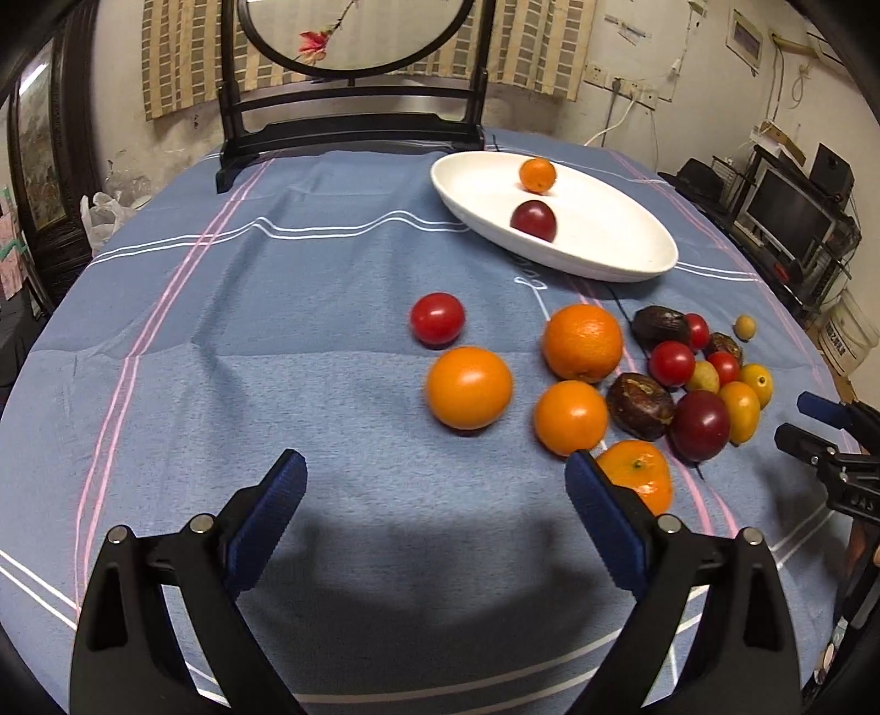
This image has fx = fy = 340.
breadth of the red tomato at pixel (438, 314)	0.03 metres
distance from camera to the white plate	0.30 metres
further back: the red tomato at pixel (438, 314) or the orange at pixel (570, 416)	the red tomato
